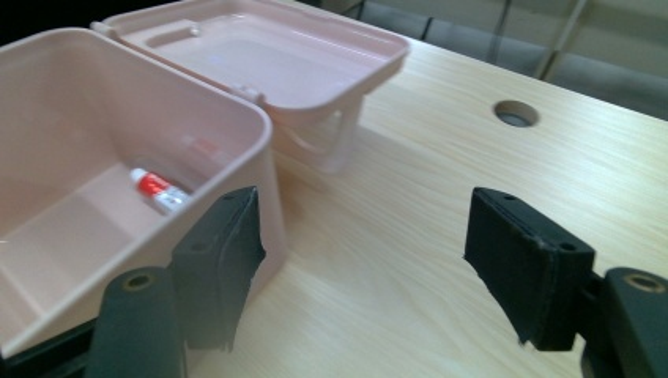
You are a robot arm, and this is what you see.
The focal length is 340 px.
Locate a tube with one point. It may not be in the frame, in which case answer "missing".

column 159, row 189

